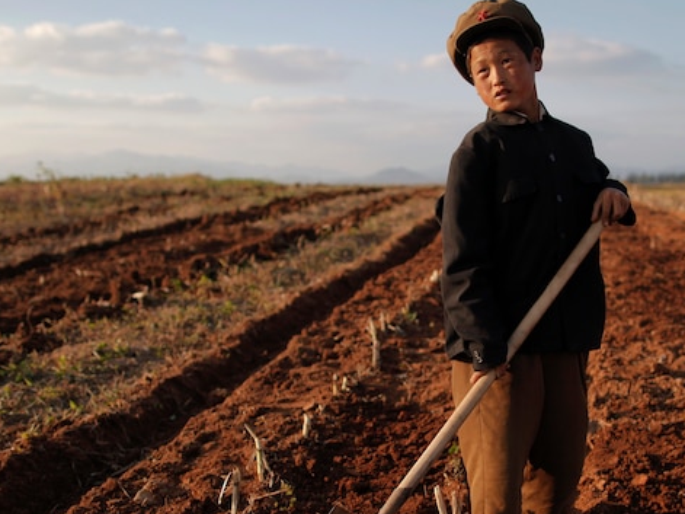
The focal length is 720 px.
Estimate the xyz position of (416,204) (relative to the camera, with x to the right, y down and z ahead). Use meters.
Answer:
(1.86, -1.30, 17.79)

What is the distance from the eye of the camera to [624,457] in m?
3.54

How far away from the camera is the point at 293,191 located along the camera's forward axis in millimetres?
23908

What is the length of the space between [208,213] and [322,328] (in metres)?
9.61

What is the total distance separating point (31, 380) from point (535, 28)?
15.1 feet

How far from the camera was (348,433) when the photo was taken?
4.25 metres

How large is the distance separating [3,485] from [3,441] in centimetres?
63

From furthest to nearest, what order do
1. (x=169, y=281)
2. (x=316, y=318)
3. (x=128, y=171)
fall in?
(x=128, y=171) → (x=169, y=281) → (x=316, y=318)

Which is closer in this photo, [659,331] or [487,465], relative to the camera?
[487,465]

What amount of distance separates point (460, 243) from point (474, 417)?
631mm

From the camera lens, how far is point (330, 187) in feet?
91.5

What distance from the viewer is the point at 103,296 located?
8116 mm

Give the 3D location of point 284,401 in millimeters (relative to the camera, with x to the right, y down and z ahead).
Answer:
(-375, 950, 4766)

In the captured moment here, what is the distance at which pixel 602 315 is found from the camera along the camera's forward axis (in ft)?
8.23

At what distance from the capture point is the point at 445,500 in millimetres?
3501

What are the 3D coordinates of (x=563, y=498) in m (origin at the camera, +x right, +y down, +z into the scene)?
(0.83, 0.91, 2.60)

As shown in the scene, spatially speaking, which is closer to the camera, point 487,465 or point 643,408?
point 487,465

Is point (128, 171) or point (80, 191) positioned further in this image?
point (128, 171)

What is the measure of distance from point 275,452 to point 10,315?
453 cm

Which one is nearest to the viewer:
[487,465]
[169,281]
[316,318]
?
[487,465]

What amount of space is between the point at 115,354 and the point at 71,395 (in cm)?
73

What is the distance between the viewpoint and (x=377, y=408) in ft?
15.1

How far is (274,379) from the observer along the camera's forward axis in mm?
5234
